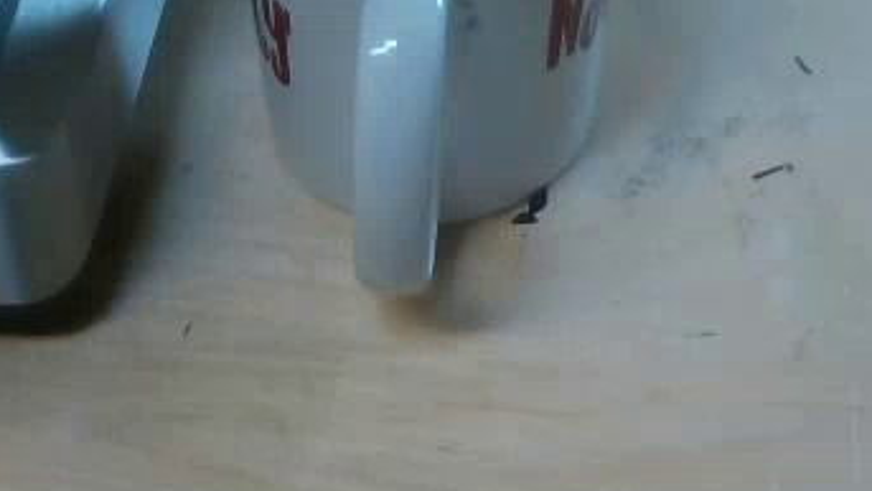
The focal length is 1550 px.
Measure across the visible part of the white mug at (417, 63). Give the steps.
Actual size: about 7.6 cm
Edge pixels: (263, 63), (601, 63)
Apparent size = 601 - 263 = 338 px
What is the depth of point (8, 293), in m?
0.35
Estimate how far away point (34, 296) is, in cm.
34.8
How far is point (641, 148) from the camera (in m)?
0.37
